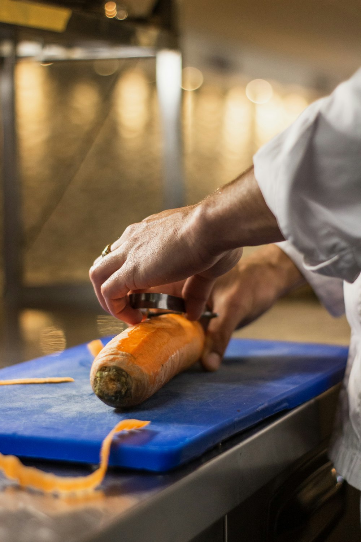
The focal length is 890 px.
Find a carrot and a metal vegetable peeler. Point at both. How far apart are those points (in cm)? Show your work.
Carrot: at (146, 359), depth ≈ 80.4 cm
Metal vegetable peeler: at (162, 304), depth ≈ 89.0 cm
Difference in the image plane ≈ 4.8 cm
Depth difference = 89.0 - 80.4 = 8.6 cm
Distance = √(difference in the image plane² + depth difference²) = √(4.8² + 8.6²) = 9.8 cm
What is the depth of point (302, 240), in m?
0.683
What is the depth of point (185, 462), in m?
0.699
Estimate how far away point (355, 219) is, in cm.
67.9
